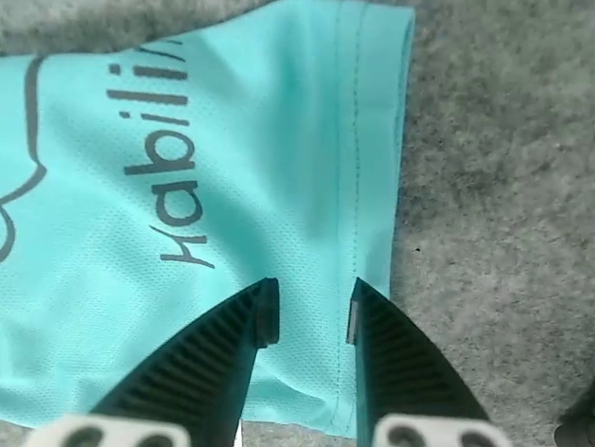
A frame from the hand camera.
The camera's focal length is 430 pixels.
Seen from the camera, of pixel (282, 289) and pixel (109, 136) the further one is pixel (282, 289).
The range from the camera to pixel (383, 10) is 4.1 inches.
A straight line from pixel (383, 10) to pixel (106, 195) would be 3.4 inches long.
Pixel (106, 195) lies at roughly 4.6 inches from the camera.
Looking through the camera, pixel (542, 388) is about 6.7 inches away.
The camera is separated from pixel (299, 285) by 5.2 inches.
